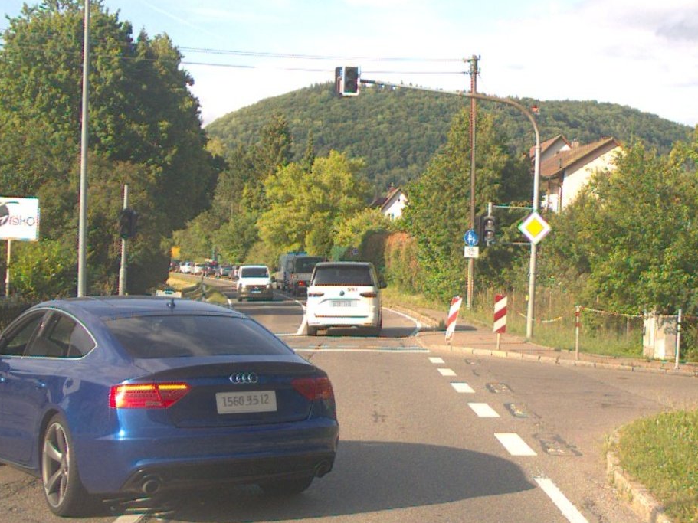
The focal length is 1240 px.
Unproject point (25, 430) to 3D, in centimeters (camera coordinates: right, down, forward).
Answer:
(-226, 113, 880)

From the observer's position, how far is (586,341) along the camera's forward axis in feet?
96.5

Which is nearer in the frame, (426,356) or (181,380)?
(181,380)

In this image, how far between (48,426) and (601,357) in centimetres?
1816

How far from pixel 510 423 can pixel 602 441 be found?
2.01 metres

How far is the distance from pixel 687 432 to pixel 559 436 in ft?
4.54

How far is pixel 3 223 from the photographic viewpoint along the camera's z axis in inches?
1272

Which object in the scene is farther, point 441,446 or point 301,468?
point 441,446

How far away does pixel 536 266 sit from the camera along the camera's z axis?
4424 centimetres

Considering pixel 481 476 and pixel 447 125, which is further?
pixel 447 125

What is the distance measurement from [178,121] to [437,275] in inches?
831

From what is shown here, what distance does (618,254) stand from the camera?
27210mm

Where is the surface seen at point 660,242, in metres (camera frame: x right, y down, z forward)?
(6.79, -0.40, 26.73)

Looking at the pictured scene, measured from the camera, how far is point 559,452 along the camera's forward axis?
11199mm

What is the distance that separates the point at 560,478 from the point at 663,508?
71.6 inches

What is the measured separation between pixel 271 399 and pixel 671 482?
293 centimetres

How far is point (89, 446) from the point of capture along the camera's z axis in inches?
300

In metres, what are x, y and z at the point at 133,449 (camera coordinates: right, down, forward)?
(-1.27, 1.06, 7.41)

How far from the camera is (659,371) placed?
24.2 metres

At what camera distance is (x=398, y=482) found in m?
9.49

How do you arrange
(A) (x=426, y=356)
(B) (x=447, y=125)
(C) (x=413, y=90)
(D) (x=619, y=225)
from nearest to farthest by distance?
(A) (x=426, y=356) < (D) (x=619, y=225) < (C) (x=413, y=90) < (B) (x=447, y=125)

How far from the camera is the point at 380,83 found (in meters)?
30.4

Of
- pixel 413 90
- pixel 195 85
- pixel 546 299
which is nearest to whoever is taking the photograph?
pixel 413 90
